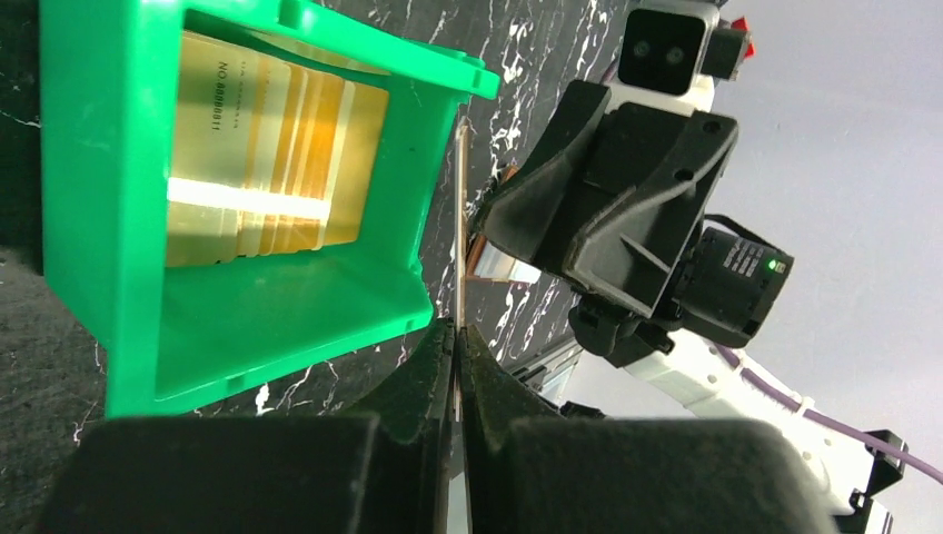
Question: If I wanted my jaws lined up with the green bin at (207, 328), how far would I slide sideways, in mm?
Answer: Left by 86 mm

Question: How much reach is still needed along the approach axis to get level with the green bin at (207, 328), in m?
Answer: 0.01 m

